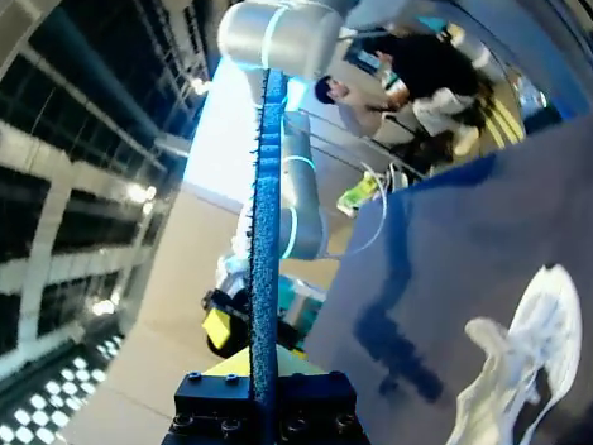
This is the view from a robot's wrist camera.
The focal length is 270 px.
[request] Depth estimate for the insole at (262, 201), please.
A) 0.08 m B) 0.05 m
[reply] A)
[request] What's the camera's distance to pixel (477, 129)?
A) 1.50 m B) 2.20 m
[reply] A)
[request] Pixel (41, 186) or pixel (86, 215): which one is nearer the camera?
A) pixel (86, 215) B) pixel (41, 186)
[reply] B)
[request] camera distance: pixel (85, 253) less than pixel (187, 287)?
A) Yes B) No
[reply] B)
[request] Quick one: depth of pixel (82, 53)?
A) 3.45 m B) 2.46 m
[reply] B)
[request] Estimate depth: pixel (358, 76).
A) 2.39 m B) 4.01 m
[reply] A)
